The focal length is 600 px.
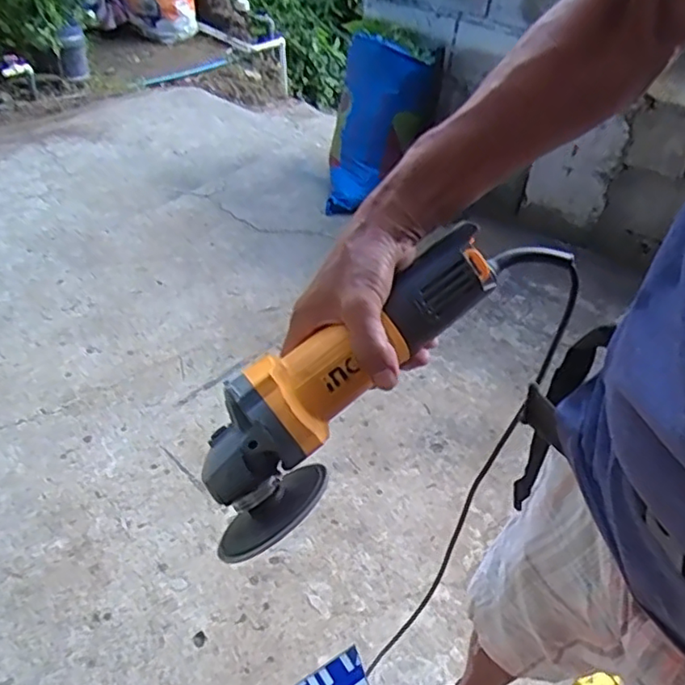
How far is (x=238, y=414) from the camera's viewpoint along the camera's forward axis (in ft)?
1.342

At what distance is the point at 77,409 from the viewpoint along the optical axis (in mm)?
1531

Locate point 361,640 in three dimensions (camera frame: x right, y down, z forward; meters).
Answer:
(0.036, 0.571, 1.142)

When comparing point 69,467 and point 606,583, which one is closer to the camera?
point 606,583

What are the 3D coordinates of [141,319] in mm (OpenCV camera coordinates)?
(-610, -70, 1814)

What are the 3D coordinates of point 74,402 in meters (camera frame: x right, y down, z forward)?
(-0.694, 0.156, 1.547)

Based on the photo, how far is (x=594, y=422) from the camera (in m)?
0.421

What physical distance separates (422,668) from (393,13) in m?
2.145

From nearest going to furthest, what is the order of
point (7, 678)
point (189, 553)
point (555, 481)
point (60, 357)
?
1. point (555, 481)
2. point (7, 678)
3. point (189, 553)
4. point (60, 357)

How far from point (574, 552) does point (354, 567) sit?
84.9 cm

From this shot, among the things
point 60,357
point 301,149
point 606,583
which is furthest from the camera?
point 301,149

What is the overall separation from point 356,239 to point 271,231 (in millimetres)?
1912

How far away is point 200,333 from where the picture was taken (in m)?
1.799

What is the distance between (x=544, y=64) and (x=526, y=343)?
1.491 metres

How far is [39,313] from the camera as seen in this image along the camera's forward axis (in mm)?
1817

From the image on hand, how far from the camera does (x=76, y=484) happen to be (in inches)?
53.62

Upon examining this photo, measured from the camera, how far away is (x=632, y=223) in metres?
2.168

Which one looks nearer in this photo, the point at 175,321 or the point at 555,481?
the point at 555,481

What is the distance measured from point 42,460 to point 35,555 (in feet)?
0.817

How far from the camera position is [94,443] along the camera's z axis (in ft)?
4.776

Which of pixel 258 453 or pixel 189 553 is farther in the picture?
pixel 189 553

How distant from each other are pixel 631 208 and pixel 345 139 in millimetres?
1092

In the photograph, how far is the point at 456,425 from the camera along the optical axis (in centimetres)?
158.0
